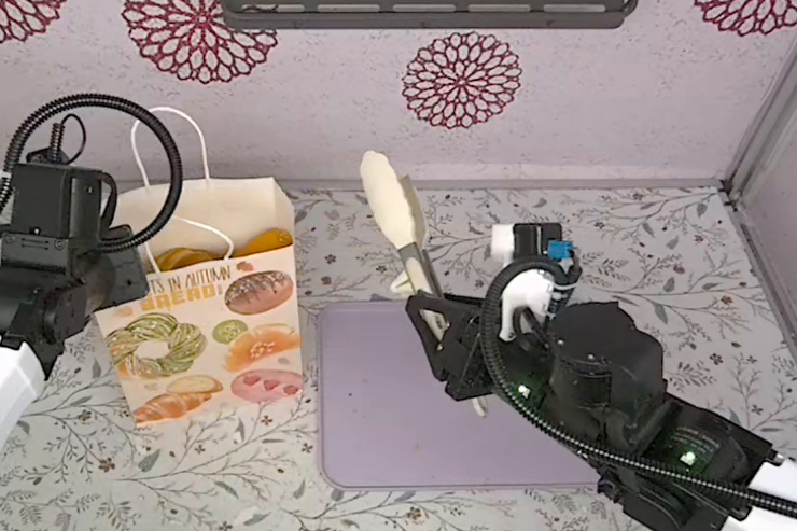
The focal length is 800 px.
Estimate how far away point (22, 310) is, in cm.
51.4
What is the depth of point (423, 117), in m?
1.208
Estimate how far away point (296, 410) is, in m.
0.996
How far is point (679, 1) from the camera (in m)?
1.051
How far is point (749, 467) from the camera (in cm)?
51.1
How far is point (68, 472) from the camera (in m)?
0.944
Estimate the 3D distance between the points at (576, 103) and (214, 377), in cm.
66.4
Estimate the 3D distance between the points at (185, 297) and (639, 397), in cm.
46.8
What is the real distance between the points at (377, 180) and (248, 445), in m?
0.411
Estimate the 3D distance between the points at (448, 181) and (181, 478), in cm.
63.0
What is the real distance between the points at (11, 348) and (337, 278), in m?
0.668
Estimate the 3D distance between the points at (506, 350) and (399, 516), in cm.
37.3
